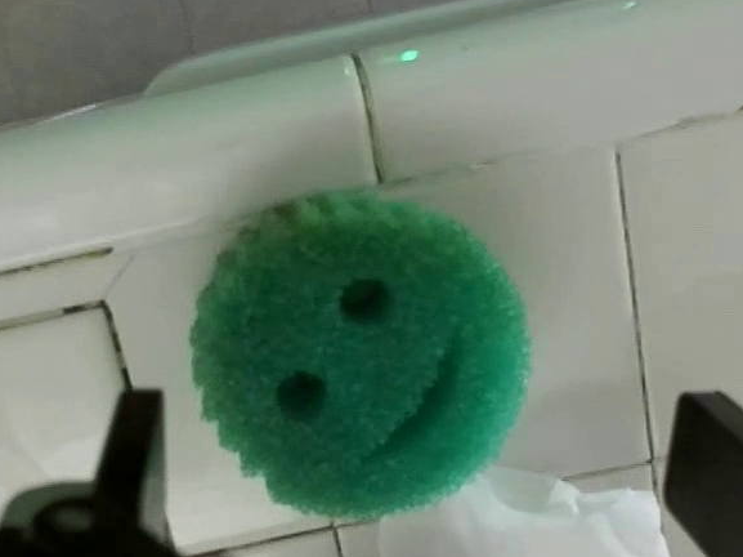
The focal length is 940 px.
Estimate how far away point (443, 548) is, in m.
0.322
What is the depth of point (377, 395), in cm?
27.3
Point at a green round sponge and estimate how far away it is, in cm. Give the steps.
Position in the image: (362, 353)
Edge pixels: (192, 355), (529, 355)
Apparent span = 529 - 192 = 337 px
Actual span: about 9.7 cm
Distance from the camera = focal length * actual span / apparent span = 940 * 9.7 / 337 = 27.1 cm
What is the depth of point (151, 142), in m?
0.292
